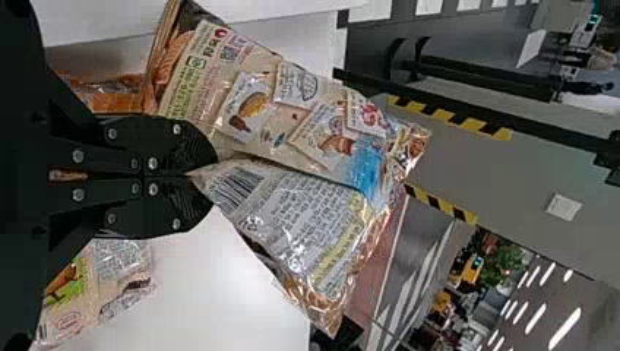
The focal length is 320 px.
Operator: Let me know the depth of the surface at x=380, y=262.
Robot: 3.76 m
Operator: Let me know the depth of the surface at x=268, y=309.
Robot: 0.59 m
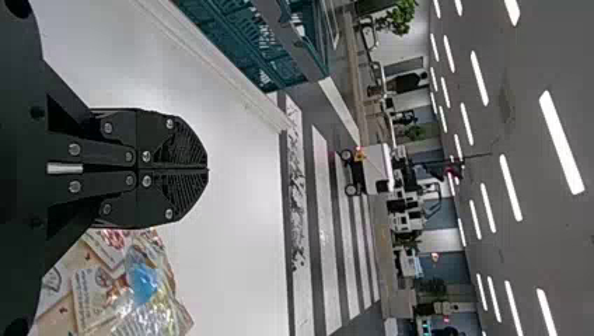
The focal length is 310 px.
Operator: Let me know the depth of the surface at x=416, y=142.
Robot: 14.99 m
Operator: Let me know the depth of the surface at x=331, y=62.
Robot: 5.35 m
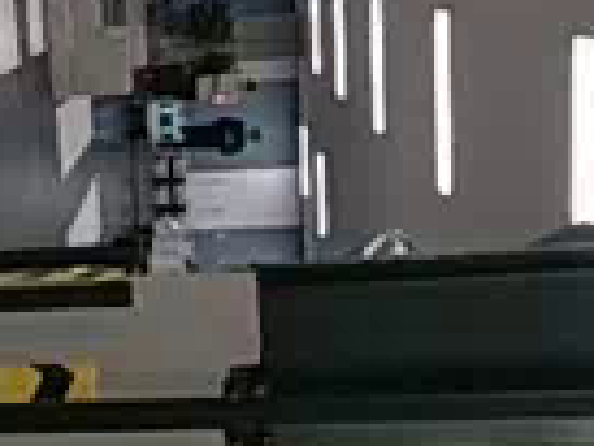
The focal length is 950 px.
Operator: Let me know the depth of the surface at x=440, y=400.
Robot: 1.55 m
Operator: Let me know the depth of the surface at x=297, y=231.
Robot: 15.62 m
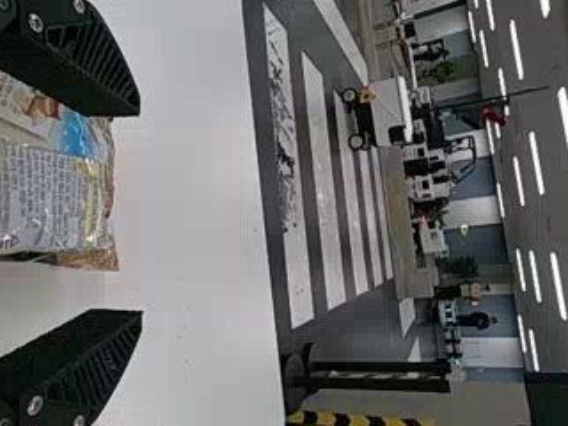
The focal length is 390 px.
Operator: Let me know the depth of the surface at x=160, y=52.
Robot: 0.44 m
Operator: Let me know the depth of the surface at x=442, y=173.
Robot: 9.32 m
